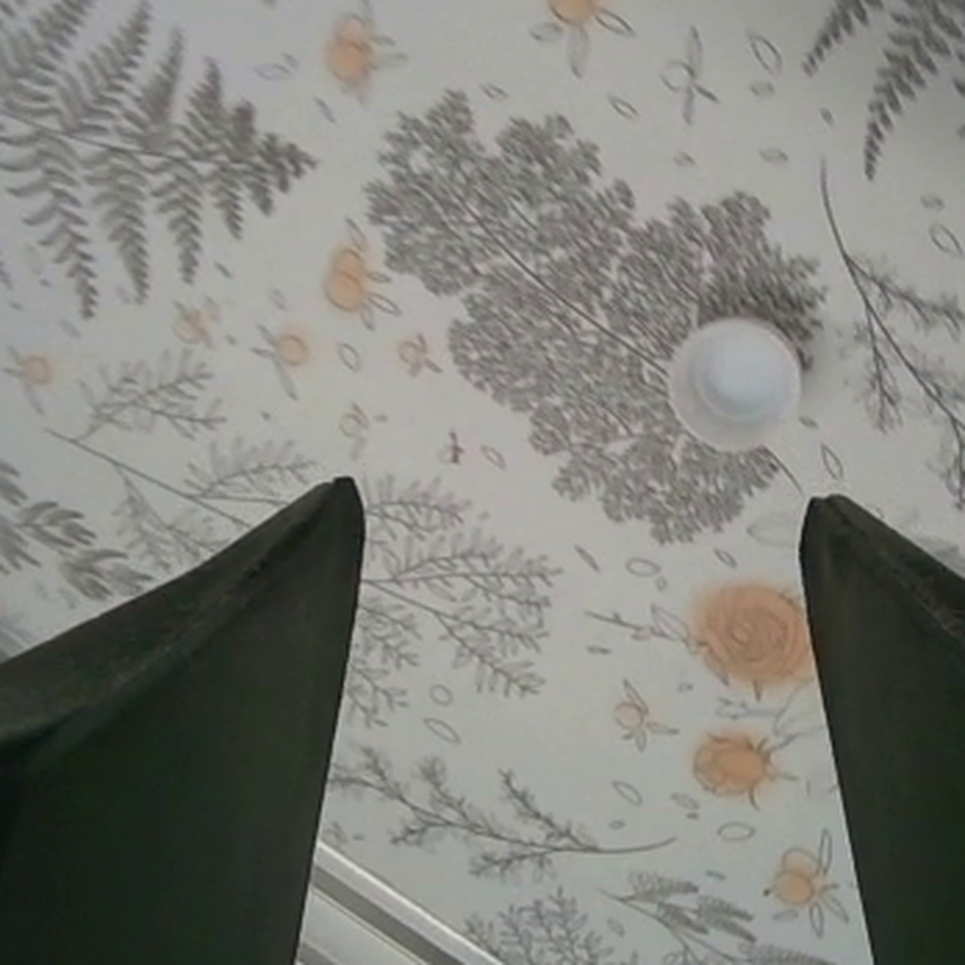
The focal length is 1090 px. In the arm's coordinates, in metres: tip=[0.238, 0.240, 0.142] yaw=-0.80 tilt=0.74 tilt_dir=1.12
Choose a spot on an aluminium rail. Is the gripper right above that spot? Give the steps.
Aluminium rail: pixel (395, 930)
Going straight down, the gripper lands at: (738, 361)
Offset right in the picture: about -0.102 m
Offset up in the picture: about -0.185 m
Picture right, in the arm's axes = (cos(yaw), sin(yaw)) = (cos(-0.80), sin(-0.80)) = (0.697, -0.717)
Picture up, in the arm's axes = (-sin(yaw), cos(yaw)) = (0.717, 0.697)
Move = offset right * picture right + offset up * picture up = -0.102 * (0.697, -0.717) + (-0.185) * (0.717, 0.697) = (-0.204, -0.056) m
New position = tip + move = (0.238, 0.240) + (-0.204, -0.056) = (0.034, 0.184) m
Distance to move = sqrt((-0.204)^2 + (-0.056)^2) = 0.212 m
Lined up (within 0.02 m)? 0.212 >= 0.02, so no
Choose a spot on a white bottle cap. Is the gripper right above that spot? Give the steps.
White bottle cap: pixel (736, 381)
Going straight down, the gripper lands at: (738, 361)
Offset right in the picture: about -0.001 m
Offset up in the picture: about -0.005 m
Picture right, in the arm's axes = (cos(yaw), sin(yaw)) = (cos(-0.80), sin(-0.80)) = (0.697, -0.717)
Picture up, in the arm's axes = (-sin(yaw), cos(yaw)) = (0.717, 0.697)
Move = offset right * picture right + offset up * picture up = -0.001 * (0.697, -0.717) + (-0.005) * (0.717, 0.697) = (-0.004, -0.003) m
New position = tip + move = (0.238, 0.240) + (-0.004, -0.003) = (0.234, 0.237) m
Distance to move = sqrt((-0.004)^2 + (-0.003)^2) = 0.005 m
Lined up (within 0.02 m)? 0.005 < 0.02, so yes
